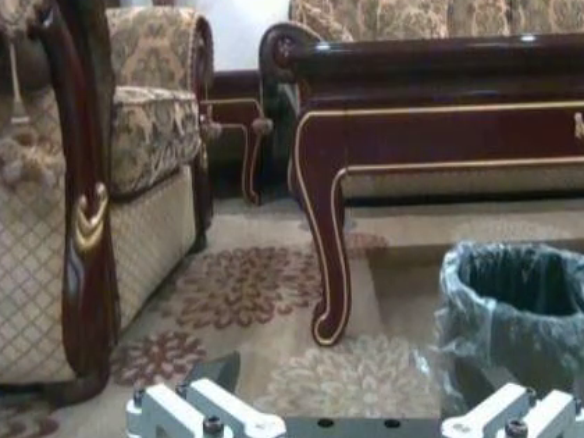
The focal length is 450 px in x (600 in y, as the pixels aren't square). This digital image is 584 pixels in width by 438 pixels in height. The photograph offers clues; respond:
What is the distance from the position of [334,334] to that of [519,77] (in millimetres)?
578

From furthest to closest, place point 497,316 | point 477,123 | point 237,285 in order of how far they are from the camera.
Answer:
point 237,285
point 477,123
point 497,316

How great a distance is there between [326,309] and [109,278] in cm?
46.3

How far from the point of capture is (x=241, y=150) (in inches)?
86.35

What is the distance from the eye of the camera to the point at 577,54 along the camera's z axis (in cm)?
87.2

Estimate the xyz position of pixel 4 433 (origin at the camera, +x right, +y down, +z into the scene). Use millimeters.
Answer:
(-514, 289, 845)

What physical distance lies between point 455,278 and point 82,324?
69.0 cm

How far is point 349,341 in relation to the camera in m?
1.04

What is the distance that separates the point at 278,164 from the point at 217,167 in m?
0.30

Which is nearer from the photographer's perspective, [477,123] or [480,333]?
[480,333]

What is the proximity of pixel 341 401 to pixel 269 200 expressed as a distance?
1.50 metres

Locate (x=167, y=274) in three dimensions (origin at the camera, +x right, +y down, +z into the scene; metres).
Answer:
(-0.361, 0.120, 1.348)

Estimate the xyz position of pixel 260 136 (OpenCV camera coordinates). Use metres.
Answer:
(-0.142, -0.294, 2.136)

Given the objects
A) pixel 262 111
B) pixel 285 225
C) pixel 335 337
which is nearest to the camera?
pixel 335 337

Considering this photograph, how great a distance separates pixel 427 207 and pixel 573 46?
4.042 feet

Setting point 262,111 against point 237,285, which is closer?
point 237,285

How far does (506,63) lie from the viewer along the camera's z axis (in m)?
0.89

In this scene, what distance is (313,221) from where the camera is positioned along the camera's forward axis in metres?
0.99

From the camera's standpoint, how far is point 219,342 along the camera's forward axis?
3.542 ft

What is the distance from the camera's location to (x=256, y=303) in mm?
1247

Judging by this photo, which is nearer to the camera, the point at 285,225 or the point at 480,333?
the point at 480,333

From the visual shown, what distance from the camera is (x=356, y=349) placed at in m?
1.01

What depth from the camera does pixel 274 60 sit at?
2029 mm
